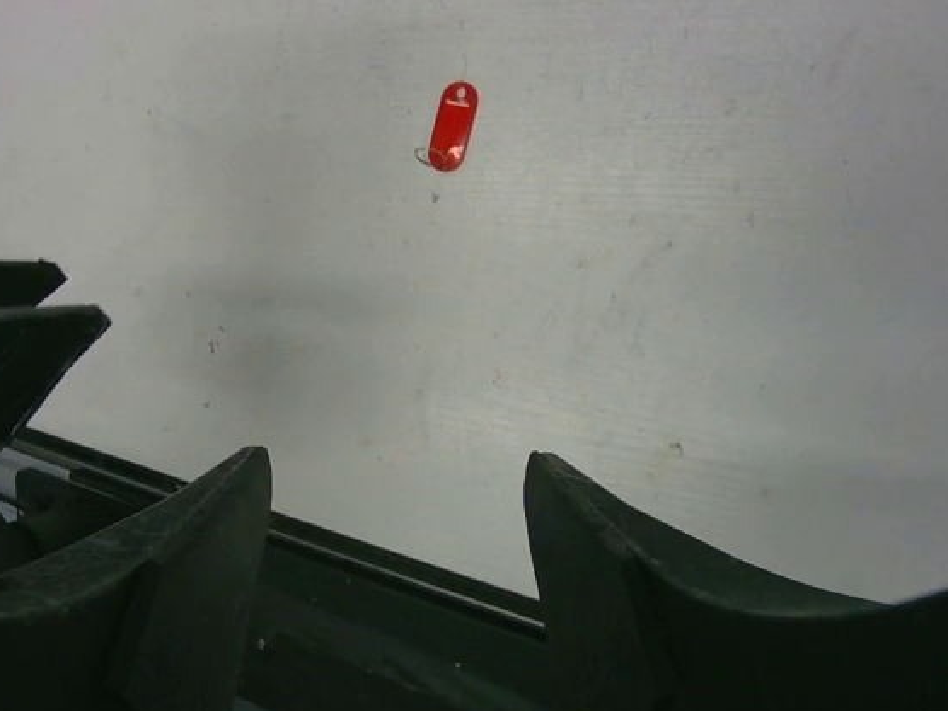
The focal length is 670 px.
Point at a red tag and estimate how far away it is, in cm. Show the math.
Position in the image: (456, 115)
Edges: (442, 169), (464, 83)
Apparent span = √((464 − 442)² + (169 − 83)²) = 89 px
Actual span ≈ 4.7 cm
Depth = focal length × actual span ÷ apparent span = 670 × 4.7 ÷ 89 = 35.4 cm
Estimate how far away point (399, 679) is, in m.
0.443
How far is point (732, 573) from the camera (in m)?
0.078
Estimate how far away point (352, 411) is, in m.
0.433
